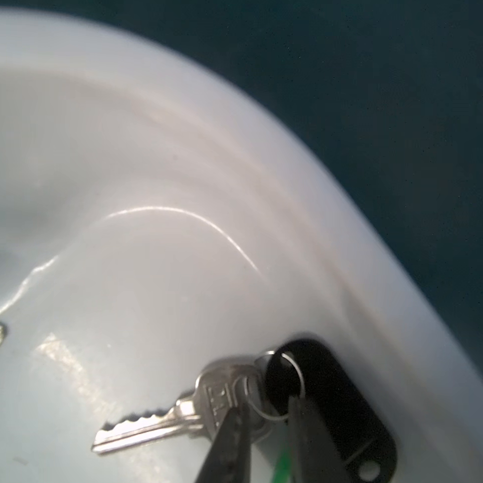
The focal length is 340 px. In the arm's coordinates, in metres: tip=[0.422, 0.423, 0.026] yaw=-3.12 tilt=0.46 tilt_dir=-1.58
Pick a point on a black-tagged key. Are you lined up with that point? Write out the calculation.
Black-tagged key: at (362, 438)
Going straight down, the gripper lands at: (277, 436)
Error right in the picture ~ 0.021 m
Error up in the picture ~ 0.004 m
Picture right, in the arm's axes = (cos(yaw), sin(yaw)) = (cos(-3.12), sin(-3.12)) = (-1.000, -0.022)
Picture up, in the arm's axes = (-sin(yaw), cos(yaw)) = (0.022, -1.000)
Move = error right * picture right + error up * picture up = 0.021 * (-1.000, -0.022) + 0.004 * (0.022, -1.000) = (-0.021, -0.004) m
Goal = tip + move = (0.422, 0.423) + (-0.021, -0.004) = (0.401, 0.419) m
Distance to move = sqrt((-0.021)**2 + (-0.004)**2) = 0.021 m
Lined up (within 0.02 m)? 0.021 >= 0.02, so no
